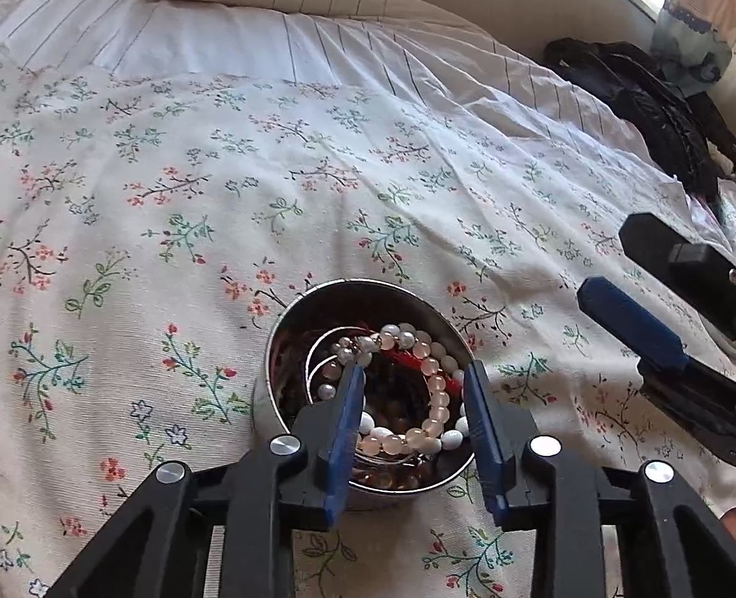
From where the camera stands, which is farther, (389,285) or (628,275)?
(628,275)

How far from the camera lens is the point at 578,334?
24.0 cm

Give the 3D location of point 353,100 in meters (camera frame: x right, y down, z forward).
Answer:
(-0.021, -0.227, 0.404)

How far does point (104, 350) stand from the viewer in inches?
5.87

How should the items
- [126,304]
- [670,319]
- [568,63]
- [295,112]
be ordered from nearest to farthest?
1. [126,304]
2. [670,319]
3. [295,112]
4. [568,63]

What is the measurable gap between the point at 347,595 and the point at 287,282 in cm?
16.1

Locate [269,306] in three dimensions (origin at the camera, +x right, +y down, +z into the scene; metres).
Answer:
(-0.052, 0.004, 0.202)

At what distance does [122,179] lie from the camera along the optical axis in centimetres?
21.9

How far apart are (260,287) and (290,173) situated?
0.114m

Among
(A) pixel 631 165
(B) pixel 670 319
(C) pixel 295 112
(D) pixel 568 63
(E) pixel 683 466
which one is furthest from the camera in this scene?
(D) pixel 568 63

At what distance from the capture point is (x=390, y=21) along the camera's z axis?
613mm

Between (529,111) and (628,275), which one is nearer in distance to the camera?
(628,275)

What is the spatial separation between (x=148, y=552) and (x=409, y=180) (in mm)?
314

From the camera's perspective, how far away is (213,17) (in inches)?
18.99

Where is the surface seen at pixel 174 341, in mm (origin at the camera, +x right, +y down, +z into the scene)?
(-92, 21, 168)

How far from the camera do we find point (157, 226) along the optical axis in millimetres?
201

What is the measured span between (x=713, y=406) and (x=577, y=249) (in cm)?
21.1

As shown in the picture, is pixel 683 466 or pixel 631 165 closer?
pixel 683 466

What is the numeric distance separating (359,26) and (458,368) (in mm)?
656

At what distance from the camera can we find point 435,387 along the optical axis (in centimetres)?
16.5

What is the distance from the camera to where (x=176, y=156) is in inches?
9.96

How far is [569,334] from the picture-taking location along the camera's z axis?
0.237 metres

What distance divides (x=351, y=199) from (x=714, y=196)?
963 millimetres
